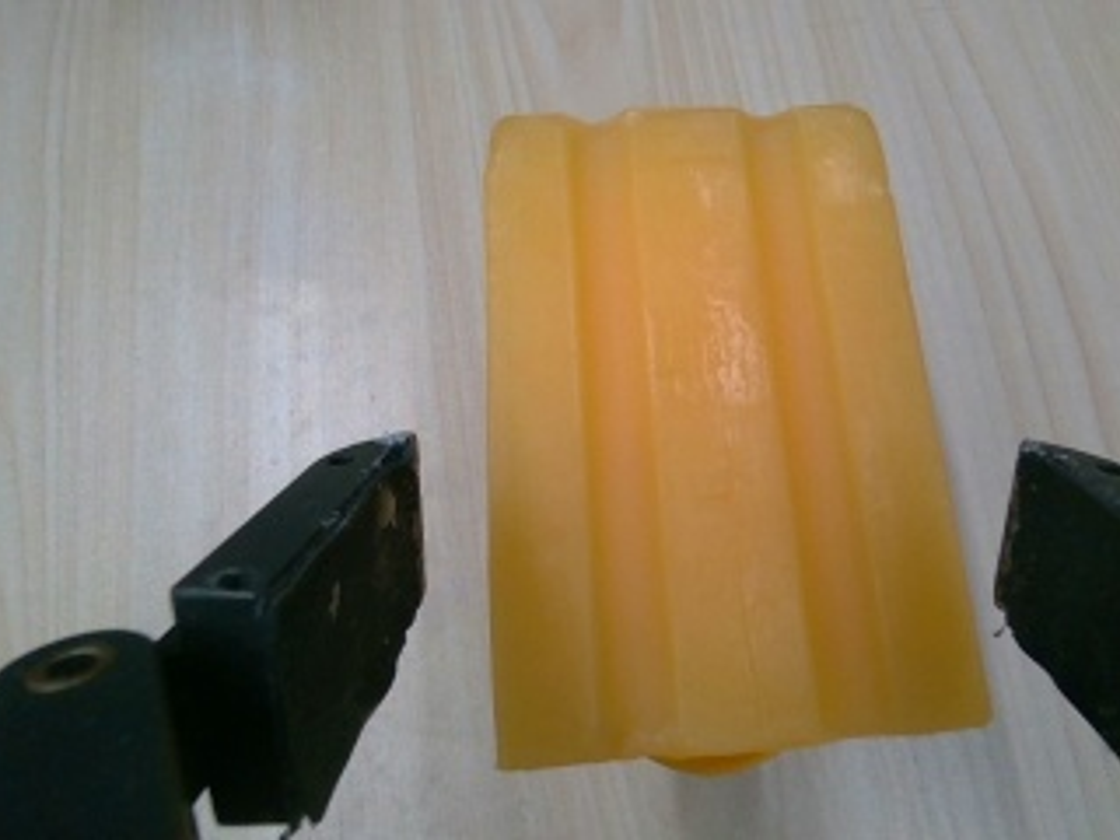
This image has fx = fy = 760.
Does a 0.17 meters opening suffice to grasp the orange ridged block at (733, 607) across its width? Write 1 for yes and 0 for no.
1
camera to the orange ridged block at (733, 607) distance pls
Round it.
Close to 0.11 meters.
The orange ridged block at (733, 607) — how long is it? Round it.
0.11 meters or so.
